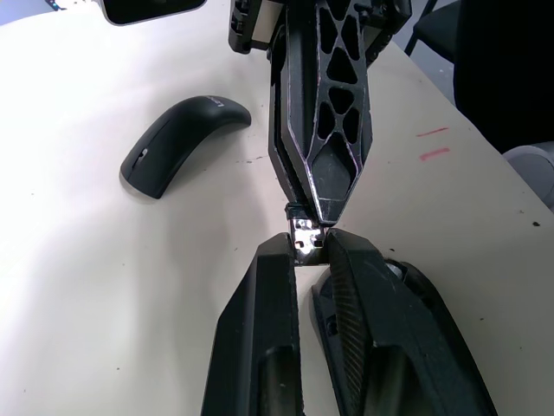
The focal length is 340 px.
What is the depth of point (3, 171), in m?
0.312
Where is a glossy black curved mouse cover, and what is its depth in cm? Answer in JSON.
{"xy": [151, 165], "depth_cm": 24.8}
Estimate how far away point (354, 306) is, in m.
0.069
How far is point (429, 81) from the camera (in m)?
0.275
